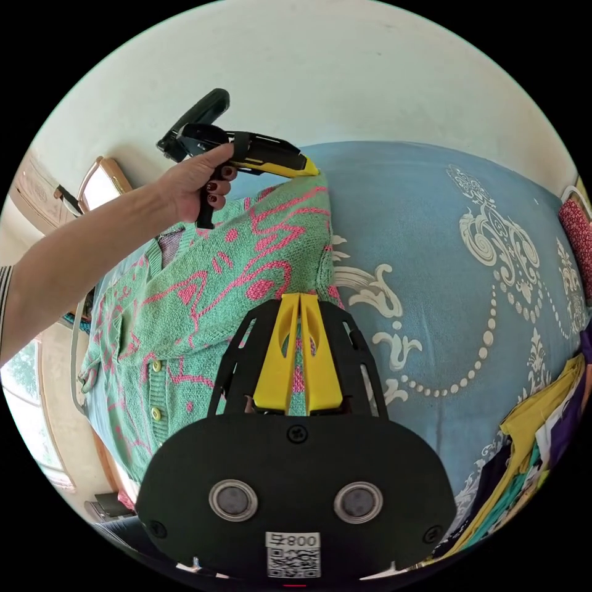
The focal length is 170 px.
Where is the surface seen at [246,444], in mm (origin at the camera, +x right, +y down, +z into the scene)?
(-16, 45, 41)

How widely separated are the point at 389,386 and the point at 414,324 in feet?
0.31

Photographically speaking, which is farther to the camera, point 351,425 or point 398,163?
point 398,163

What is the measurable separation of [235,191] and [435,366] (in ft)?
1.91

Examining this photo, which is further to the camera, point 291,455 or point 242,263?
point 242,263

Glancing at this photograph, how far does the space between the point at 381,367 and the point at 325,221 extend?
230 mm

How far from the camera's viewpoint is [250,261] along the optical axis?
0.26 m

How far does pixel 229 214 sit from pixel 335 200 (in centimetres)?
23.2

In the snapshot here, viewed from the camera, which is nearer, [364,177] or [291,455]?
[291,455]

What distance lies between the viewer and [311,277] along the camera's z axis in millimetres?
235

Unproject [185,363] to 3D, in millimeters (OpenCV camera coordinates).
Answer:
(-213, 118, 273)

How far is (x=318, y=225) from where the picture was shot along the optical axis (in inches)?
9.79

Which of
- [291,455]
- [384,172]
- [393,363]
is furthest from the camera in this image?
[384,172]

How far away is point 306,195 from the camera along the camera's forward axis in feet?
0.89

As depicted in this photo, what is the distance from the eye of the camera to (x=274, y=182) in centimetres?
37.4

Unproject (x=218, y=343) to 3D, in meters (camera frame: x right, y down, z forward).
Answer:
(-0.131, 0.070, 0.261)

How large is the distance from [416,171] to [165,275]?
641 mm

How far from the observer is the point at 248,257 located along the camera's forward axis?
0.27m

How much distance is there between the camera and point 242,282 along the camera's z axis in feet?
0.83

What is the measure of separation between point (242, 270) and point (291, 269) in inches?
3.40

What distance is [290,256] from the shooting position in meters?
0.24

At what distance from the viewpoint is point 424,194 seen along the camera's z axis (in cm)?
26.4

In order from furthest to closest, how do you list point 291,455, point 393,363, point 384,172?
point 384,172
point 393,363
point 291,455
